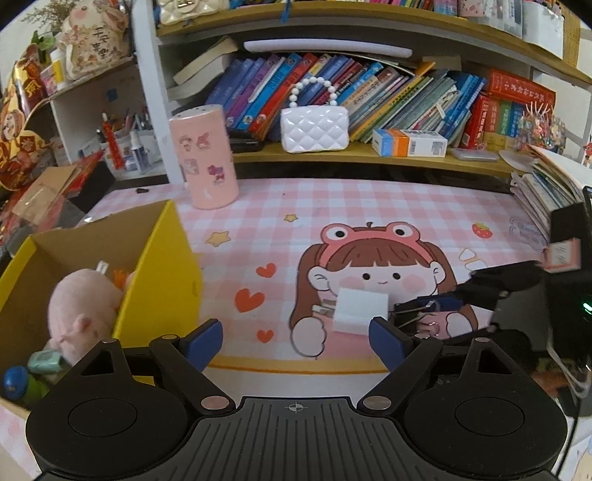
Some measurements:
Determine the additional camera distance of point (210, 266) over the yellow box at (163, 266).
~12.9 centimeters.
distance from camera to point (225, 234)?
~38.7 centimeters.
What's the additional depth of point (377, 147) compared with point (324, 388)?
~25.8 centimeters.
What's the extra depth of point (323, 60) beyond point (524, 268)?
~24.8 centimeters.
Which is at less depth: point (412, 239) or the plush toy at (83, 300)?
The plush toy at (83, 300).
The plush toy at (83, 300) to point (323, 60), how far?
~52.5 centimeters.
